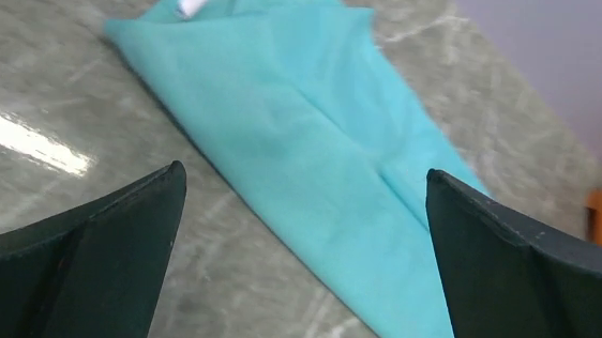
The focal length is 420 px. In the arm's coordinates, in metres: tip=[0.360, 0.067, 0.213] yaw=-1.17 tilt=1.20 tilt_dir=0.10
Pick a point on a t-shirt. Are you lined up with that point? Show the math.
T-shirt: at (301, 136)
Spot straight below the gripper: (149, 197)
Error right in the image ≈ 0.122 m
Error up in the image ≈ 0.059 m
Image right, in the arm's axes = (cos(yaw), sin(yaw)) = (cos(-1.17), sin(-1.17)) = (0.390, -0.921)
Image up, in the arm's axes = (-sin(yaw), cos(yaw)) = (0.921, 0.390)
Move = error right × image right + error up × image up = 0.122 × (0.390, -0.921) + 0.059 × (0.921, 0.390) = (0.102, -0.089) m
Target = tip + move = (0.360, 0.067) + (0.102, -0.089) = (0.462, -0.022) m
Length of the move = √(0.102² + (-0.089)²) = 0.135 m
Lined up (within 0.02 m)? 0.135 ≥ 0.02, so no
